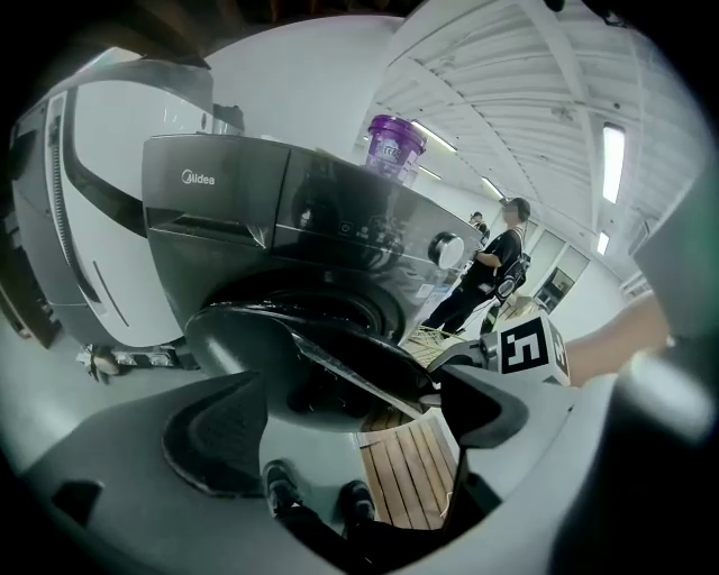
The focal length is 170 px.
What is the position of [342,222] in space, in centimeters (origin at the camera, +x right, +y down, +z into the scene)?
(-1.7, -8.5, 20.9)

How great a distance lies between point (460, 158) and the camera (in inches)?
125.31

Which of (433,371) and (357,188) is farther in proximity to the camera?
(433,371)

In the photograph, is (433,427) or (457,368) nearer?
(457,368)

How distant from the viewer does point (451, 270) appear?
331 mm

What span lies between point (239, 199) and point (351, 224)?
0.455 ft

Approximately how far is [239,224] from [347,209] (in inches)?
5.31

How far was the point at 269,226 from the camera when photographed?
0.19m

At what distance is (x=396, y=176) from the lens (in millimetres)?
397

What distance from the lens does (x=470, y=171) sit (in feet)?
11.48

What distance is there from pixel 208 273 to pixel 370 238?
0.24 meters

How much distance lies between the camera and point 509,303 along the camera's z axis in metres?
3.06

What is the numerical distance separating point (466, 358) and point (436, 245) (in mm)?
190

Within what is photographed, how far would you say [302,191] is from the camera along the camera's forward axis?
0.571ft

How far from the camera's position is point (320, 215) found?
19.7 cm

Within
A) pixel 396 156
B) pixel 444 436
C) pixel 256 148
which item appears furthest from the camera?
pixel 444 436

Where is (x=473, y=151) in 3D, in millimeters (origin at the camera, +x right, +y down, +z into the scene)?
(2558, -2986, 2603)

